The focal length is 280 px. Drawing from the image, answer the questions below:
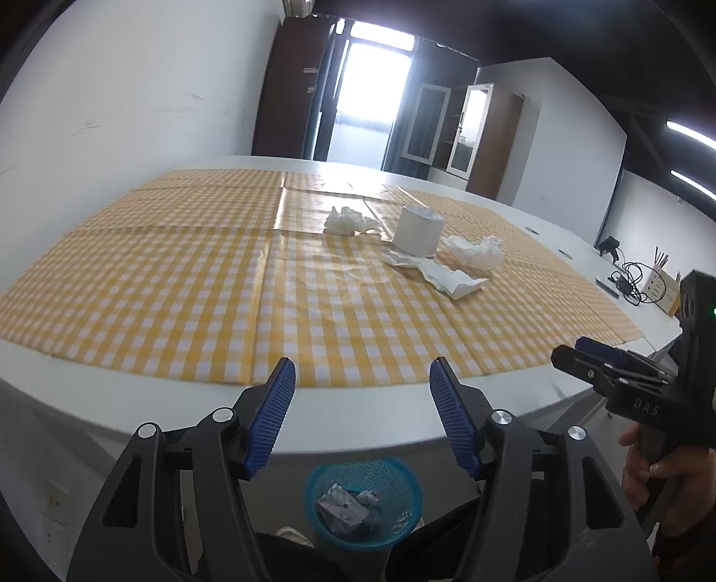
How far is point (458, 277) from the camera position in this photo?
0.343 m

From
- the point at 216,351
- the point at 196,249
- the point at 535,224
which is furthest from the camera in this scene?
the point at 535,224

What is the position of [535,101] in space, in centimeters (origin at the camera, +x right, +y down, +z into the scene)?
(169.9, -190.1, 176.6)

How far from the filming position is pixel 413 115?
2.874 metres

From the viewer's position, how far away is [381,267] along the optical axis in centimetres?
34.8

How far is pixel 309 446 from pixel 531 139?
292.1 centimetres

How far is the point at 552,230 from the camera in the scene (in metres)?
1.155

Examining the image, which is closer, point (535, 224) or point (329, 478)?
point (329, 478)

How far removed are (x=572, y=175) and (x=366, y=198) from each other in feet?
9.650

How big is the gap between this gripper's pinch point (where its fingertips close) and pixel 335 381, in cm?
6.1

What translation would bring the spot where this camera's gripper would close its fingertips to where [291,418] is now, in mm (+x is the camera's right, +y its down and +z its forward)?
(-42, 39, 22)

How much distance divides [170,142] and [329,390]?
3.292 feet

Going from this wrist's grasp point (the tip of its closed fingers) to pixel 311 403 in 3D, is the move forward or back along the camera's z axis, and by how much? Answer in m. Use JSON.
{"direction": "forward", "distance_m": 0.034}

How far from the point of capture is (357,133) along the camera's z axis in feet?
10.586

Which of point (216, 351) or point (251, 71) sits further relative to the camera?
point (251, 71)

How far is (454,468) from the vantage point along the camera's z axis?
2.700 feet

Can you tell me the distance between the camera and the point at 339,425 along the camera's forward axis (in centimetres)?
15.6

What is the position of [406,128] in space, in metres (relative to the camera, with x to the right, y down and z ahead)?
(0.563, -2.133, 3.001)

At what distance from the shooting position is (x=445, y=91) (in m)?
2.560

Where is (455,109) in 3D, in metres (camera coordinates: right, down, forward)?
(1.094, -2.184, 2.543)

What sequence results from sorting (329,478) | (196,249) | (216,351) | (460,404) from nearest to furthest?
(460,404)
(216,351)
(196,249)
(329,478)

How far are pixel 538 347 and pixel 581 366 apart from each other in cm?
13.9

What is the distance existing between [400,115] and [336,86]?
2.954 feet

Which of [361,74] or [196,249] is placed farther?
[361,74]

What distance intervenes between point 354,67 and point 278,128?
172.8 centimetres

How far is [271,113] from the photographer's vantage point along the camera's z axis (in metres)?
1.914

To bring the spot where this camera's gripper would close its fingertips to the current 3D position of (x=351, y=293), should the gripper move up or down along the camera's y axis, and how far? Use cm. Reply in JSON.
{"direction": "up", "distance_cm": 3.9}
